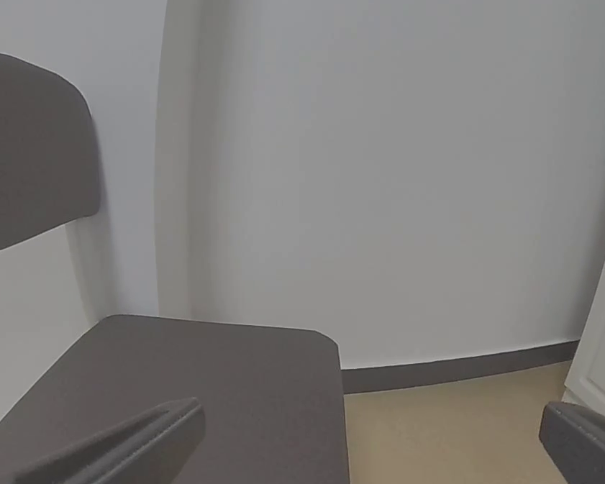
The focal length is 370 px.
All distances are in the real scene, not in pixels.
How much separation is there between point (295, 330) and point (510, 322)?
84.9cm

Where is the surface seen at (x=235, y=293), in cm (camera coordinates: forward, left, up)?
(92.5, 16.7, -12.5)

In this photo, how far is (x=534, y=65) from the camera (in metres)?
0.818

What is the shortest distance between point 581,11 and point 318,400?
1.218m

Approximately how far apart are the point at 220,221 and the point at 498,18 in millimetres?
867

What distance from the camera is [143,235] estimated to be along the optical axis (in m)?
0.575

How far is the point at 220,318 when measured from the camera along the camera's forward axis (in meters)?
0.942

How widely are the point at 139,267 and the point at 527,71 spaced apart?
1.021 metres

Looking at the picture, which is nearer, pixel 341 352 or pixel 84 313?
pixel 84 313

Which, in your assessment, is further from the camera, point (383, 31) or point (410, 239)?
point (410, 239)

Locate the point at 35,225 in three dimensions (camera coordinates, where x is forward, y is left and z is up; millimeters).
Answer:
(402, 319, 16)

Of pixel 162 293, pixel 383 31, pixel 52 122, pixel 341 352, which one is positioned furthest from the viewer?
pixel 341 352

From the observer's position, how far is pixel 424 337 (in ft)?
3.408

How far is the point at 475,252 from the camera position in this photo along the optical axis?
97.0 centimetres

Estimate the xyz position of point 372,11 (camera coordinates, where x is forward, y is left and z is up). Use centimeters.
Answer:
(74.9, -14.6, 52.6)

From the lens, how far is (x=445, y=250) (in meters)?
0.957

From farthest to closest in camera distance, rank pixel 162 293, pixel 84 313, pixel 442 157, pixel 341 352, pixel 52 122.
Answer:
pixel 341 352 → pixel 442 157 → pixel 162 293 → pixel 84 313 → pixel 52 122

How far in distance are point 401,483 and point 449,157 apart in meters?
0.804

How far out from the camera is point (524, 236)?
0.975 meters

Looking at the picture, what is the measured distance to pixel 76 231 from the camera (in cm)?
53.3

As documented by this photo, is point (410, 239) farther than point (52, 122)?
Yes

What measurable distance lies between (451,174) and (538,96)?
0.352m

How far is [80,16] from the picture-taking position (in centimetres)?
46.2
